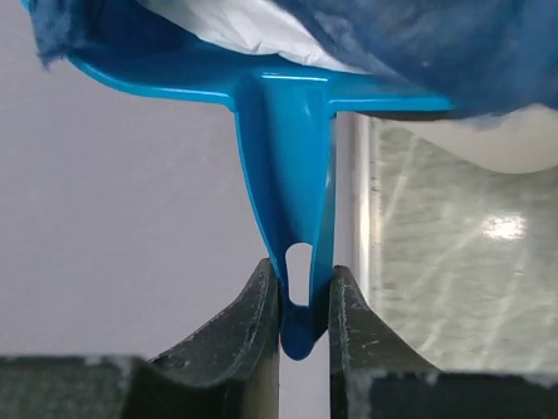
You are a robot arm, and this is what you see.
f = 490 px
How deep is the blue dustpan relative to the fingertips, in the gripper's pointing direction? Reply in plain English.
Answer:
Roughly 0.6 centimeters ahead of the tips.
